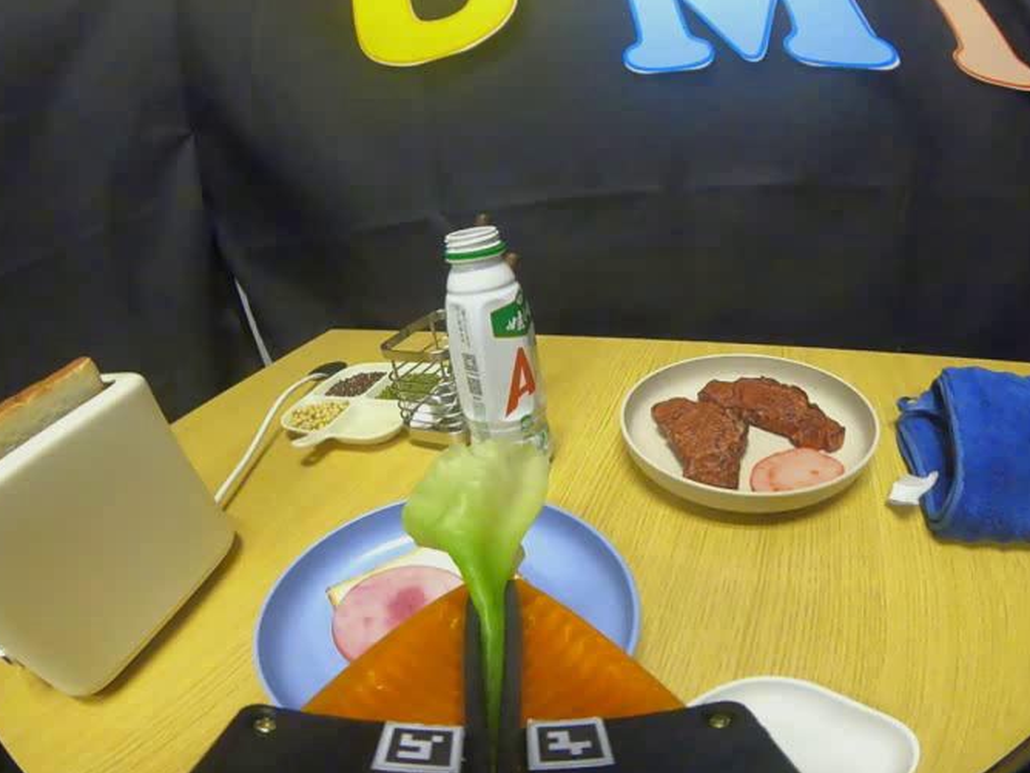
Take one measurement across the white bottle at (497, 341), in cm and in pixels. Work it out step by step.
Actual size ≈ 6.0 cm
Edges: (449, 349), (536, 336)
Size in the image = √((536 - 449)² + (349 - 336)²) = 88 px
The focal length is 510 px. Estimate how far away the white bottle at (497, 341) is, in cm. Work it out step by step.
Distance from the camera = focal length × actual size / size in the image = 510 × 6.0 / 88 = 34.8 cm
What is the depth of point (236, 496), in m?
0.41
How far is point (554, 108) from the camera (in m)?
0.55
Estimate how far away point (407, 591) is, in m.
0.26
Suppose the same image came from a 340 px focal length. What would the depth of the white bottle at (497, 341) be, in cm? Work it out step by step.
Distance from the camera = focal length × actual size / size in the image = 340 × 6.0 / 88 = 23.2 cm
